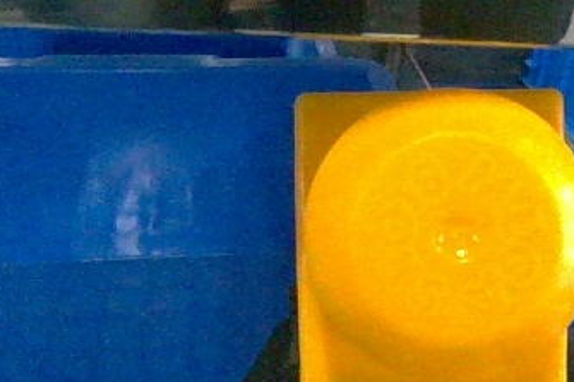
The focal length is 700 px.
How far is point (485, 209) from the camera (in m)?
0.065
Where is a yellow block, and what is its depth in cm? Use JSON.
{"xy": [442, 333], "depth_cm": 6.6}
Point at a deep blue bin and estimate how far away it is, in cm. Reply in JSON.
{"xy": [41, 369], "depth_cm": 46.9}
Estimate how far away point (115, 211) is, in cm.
52.6
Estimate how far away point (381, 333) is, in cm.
6.6
